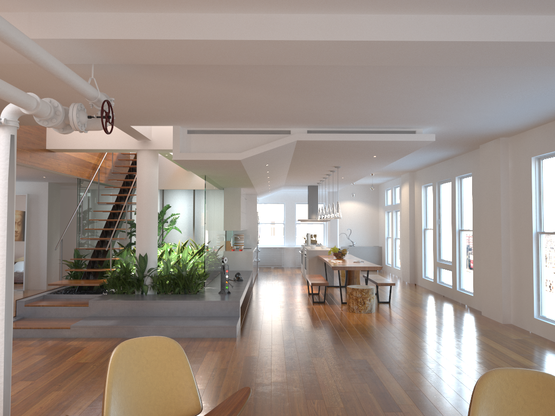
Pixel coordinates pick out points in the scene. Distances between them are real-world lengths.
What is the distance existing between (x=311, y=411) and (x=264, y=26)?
2.81m

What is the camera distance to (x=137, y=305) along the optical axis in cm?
666

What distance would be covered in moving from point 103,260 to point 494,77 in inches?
255

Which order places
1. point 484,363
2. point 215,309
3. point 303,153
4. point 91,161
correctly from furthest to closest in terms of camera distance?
point 91,161 → point 303,153 → point 215,309 → point 484,363

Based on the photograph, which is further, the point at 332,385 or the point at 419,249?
the point at 419,249

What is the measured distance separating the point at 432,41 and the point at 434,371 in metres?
3.13

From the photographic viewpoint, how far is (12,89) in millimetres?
2975

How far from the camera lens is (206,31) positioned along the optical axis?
311 centimetres

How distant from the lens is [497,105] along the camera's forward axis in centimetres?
515

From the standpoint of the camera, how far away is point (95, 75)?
412 cm

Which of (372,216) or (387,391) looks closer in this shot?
(387,391)

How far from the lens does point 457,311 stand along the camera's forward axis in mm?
7956

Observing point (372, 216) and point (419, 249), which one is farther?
point (372, 216)

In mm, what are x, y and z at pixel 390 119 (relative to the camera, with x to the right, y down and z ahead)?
(1368, -1073, 5820)

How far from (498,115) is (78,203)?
717 cm

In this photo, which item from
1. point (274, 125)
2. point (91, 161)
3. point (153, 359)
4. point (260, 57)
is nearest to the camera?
point (153, 359)

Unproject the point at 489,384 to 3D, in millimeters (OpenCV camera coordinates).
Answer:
(1012, 844, 2299)

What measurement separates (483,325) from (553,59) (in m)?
4.42

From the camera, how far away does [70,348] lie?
5525 millimetres

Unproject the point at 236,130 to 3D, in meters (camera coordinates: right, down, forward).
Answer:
(-0.55, -1.04, 6.41)

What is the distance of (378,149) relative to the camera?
6973mm

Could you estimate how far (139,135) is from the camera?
273 inches

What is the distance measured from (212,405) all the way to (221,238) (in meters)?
6.94
